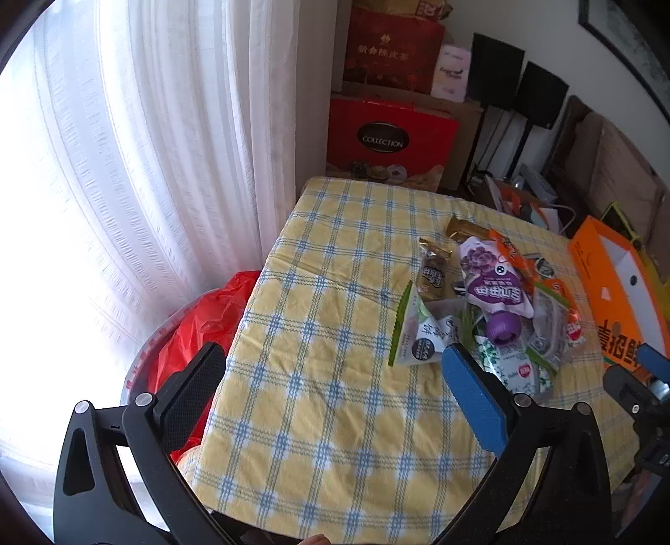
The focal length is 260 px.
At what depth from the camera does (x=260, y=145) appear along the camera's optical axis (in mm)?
257

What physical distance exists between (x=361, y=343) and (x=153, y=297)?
0.322 m

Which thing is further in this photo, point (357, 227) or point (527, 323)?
point (357, 227)

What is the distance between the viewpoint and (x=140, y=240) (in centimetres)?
24.6

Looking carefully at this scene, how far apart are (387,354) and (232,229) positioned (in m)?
0.265

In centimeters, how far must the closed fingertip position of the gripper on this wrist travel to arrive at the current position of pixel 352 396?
6.9

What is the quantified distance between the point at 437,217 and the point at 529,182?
87.6 cm

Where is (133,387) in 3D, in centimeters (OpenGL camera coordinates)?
(-28.9, -16.9, -26.2)

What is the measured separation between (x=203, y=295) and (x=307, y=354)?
0.258 meters

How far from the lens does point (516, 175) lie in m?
0.890

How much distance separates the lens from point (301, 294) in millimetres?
224

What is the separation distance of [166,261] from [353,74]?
1.842 feet

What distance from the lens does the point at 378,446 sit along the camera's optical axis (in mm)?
146

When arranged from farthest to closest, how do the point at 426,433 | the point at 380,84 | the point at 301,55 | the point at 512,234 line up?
1. the point at 380,84
2. the point at 512,234
3. the point at 301,55
4. the point at 426,433

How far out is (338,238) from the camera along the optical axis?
0.273 meters

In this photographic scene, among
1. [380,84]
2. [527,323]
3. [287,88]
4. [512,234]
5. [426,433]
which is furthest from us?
[380,84]

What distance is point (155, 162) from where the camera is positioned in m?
0.225

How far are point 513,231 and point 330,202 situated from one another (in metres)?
0.264

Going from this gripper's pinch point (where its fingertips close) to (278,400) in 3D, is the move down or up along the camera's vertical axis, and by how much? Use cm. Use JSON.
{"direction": "down", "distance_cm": 5.8}

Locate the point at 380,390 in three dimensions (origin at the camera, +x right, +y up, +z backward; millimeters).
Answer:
(34, -87, -173)

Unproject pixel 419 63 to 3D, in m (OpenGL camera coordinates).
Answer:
(0.204, 0.486, -0.436)

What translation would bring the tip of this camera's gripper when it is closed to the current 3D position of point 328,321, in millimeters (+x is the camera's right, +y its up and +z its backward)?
(-4, -6, -76)

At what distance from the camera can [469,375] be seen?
0.079 m

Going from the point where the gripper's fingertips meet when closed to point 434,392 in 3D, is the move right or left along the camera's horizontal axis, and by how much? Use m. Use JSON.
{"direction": "right", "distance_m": 0.078}

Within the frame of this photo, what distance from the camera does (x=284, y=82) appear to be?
209mm

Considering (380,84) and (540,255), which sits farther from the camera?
(380,84)
